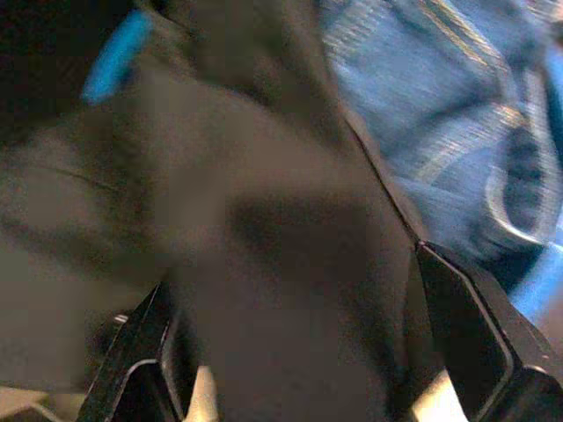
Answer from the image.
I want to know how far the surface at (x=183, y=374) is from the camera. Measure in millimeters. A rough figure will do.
79
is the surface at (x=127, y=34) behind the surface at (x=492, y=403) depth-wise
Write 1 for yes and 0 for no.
1
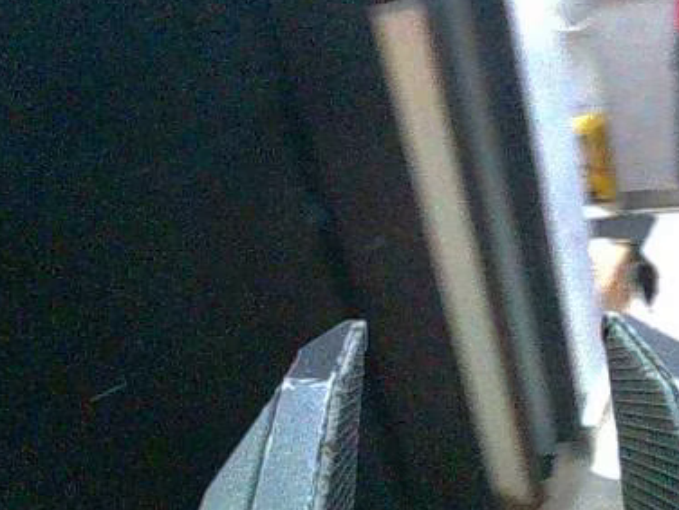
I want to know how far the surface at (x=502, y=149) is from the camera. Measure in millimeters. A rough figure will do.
1085
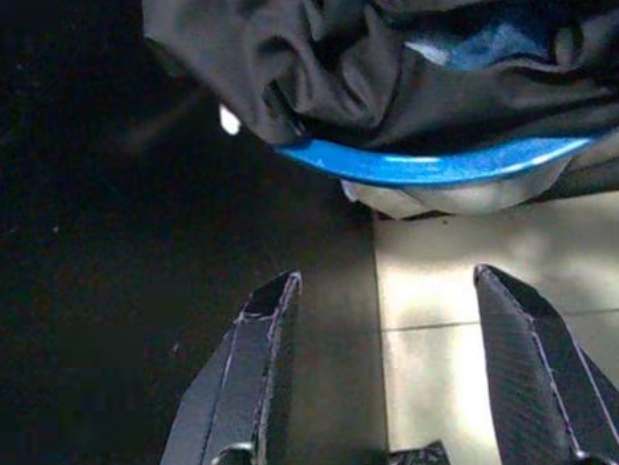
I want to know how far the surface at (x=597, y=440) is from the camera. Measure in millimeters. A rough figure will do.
68
